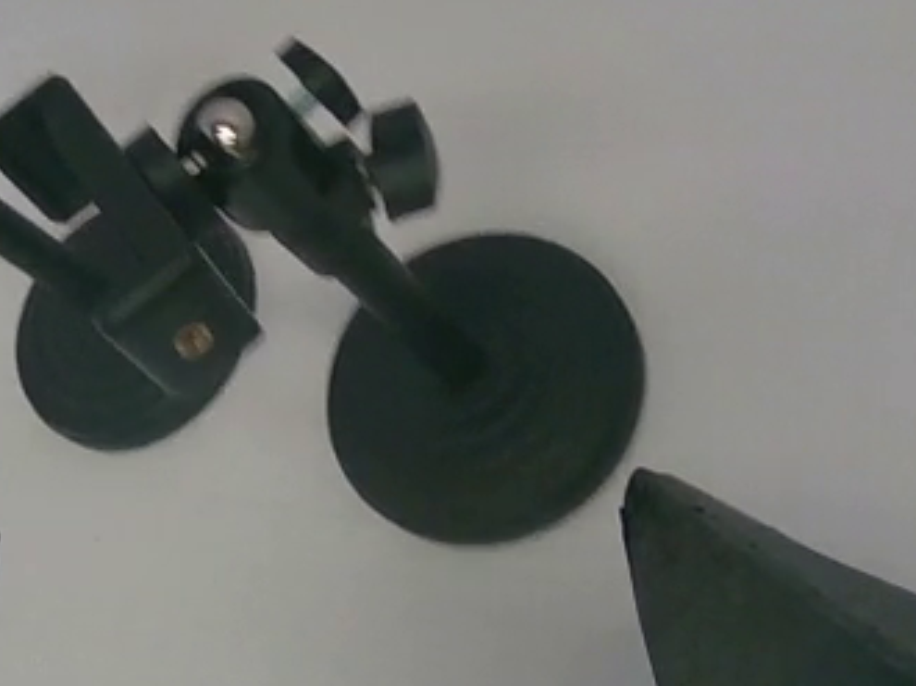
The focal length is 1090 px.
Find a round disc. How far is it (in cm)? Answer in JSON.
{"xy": [484, 462], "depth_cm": 35.4}
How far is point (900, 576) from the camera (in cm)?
30.4
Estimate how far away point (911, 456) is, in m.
0.315
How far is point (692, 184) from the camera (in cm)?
37.5
